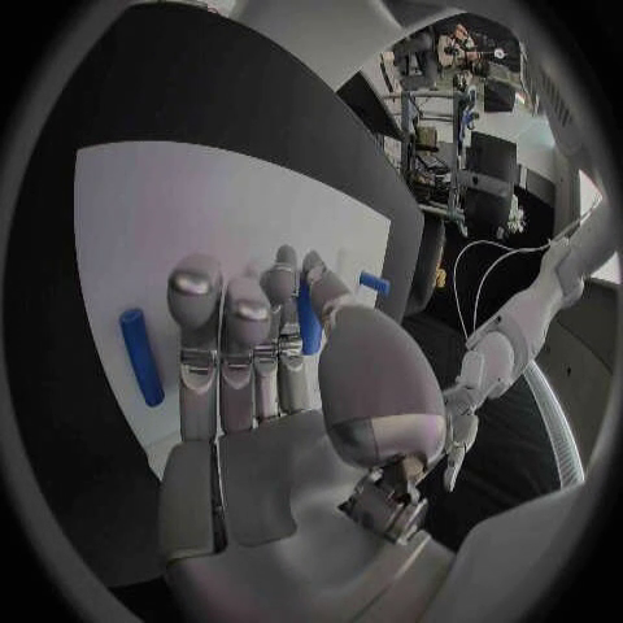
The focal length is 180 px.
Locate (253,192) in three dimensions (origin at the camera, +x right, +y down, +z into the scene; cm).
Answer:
(-3.8, -6.7, 10.9)

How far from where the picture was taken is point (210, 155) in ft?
0.27

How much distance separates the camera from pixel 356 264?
0.756ft

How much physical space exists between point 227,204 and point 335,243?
121 mm

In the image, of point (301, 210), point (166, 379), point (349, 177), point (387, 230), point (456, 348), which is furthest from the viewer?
point (456, 348)

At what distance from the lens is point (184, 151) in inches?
2.75

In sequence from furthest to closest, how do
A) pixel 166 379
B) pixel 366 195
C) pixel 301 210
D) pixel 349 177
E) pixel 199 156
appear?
pixel 366 195 > pixel 349 177 > pixel 301 210 > pixel 166 379 > pixel 199 156

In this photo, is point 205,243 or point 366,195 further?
point 366,195

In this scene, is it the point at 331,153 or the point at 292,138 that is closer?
the point at 292,138

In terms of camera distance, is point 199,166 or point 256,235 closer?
point 199,166

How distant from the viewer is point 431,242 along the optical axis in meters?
1.08

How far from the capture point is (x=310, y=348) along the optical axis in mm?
161

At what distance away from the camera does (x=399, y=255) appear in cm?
38.7

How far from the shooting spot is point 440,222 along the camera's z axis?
3.341ft

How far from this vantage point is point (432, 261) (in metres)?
1.12

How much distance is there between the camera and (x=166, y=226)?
7.7cm

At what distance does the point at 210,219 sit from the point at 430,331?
250.2cm

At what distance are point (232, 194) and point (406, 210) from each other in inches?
16.08

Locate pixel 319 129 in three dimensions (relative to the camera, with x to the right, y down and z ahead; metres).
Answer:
(0.012, -0.138, 0.130)

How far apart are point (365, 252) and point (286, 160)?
0.532 ft

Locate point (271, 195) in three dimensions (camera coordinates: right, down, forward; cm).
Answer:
(-2.7, -7.0, 11.9)

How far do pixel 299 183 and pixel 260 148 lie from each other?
0.135 feet

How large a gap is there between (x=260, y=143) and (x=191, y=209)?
63mm
